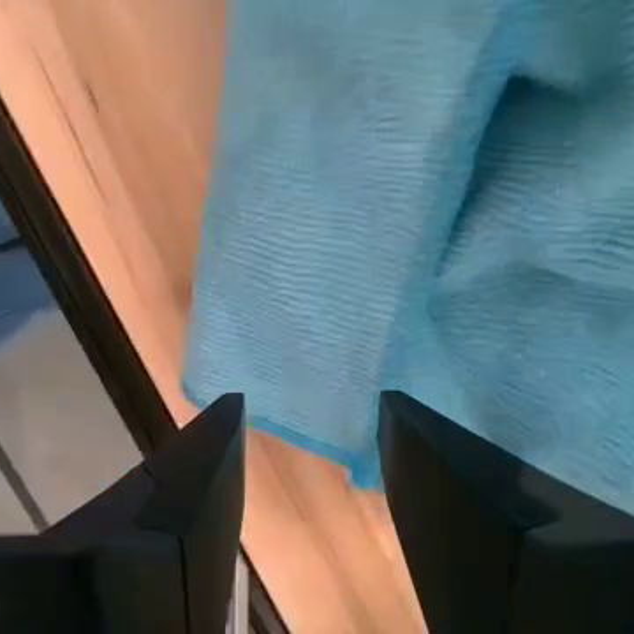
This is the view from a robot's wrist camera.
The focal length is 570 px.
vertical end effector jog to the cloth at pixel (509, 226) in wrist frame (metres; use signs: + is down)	-0.032
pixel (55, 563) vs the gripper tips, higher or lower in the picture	lower
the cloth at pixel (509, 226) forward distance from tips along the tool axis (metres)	0.023
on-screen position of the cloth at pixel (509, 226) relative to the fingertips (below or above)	above
